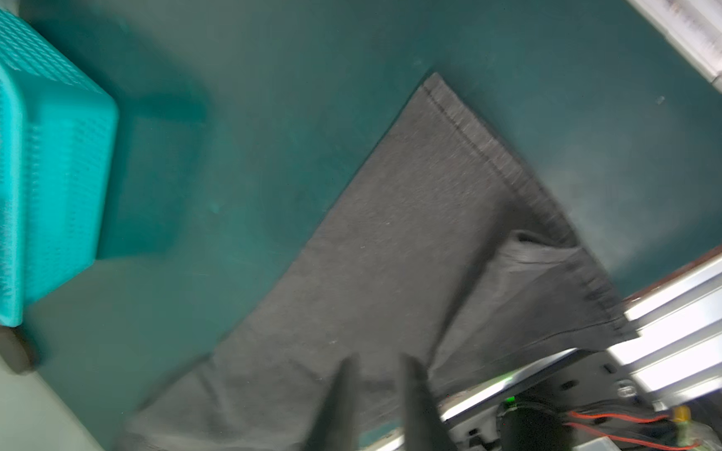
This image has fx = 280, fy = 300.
depth to the pants near <398, 252> ... 0.28 metres.
the teal basket near <53, 144> or point <122, 341> farther away ... Point <122, 341>.
distance from camera to point <175, 103> ... 0.33 metres.
camera range to point <304, 42> ... 0.25 metres.
